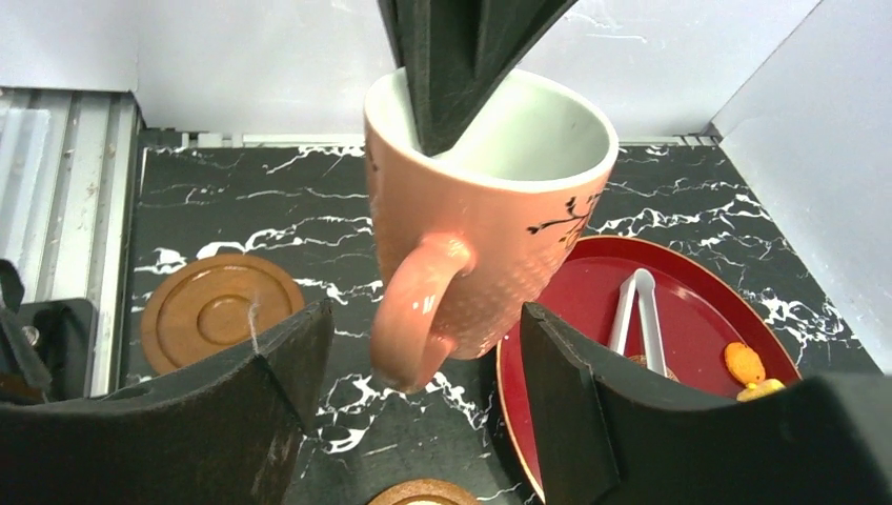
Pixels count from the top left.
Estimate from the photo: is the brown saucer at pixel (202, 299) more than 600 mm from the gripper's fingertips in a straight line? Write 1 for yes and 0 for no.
0

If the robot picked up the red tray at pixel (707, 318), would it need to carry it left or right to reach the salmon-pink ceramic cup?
left

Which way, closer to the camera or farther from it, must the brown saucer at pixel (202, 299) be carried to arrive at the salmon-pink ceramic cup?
closer

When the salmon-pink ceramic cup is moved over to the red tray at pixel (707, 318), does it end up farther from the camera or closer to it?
farther

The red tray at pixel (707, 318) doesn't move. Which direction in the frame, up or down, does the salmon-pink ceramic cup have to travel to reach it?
down

